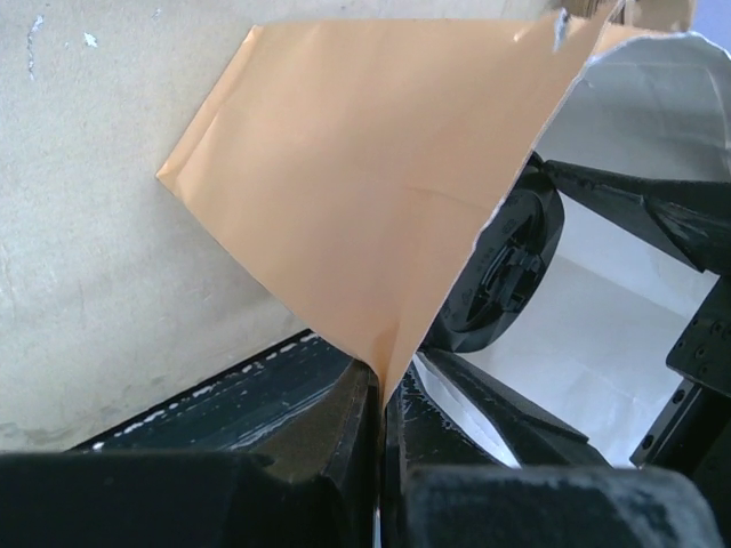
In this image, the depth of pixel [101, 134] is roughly 11.3 in.
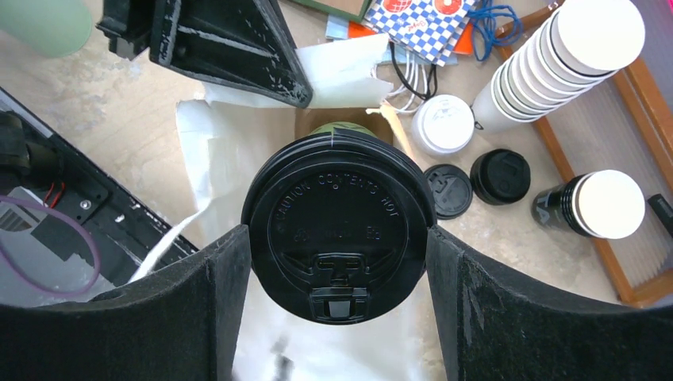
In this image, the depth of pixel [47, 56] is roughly 20.8 in.
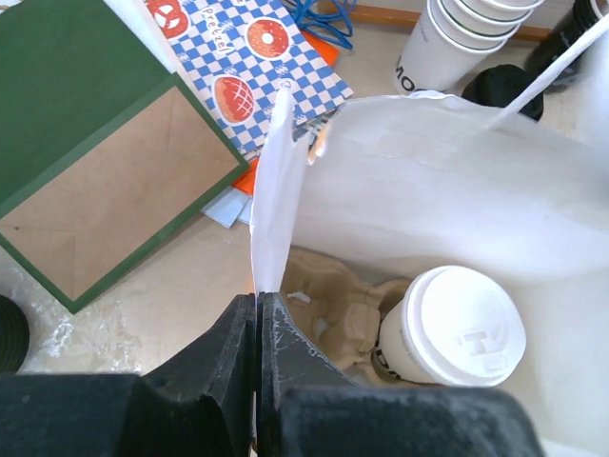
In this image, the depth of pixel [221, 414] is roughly 2.2 in.
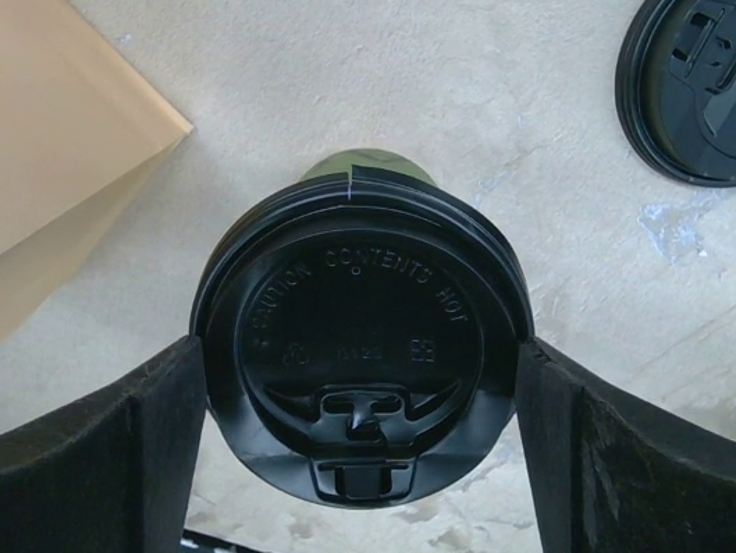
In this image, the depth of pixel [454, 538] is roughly 13.0 in.
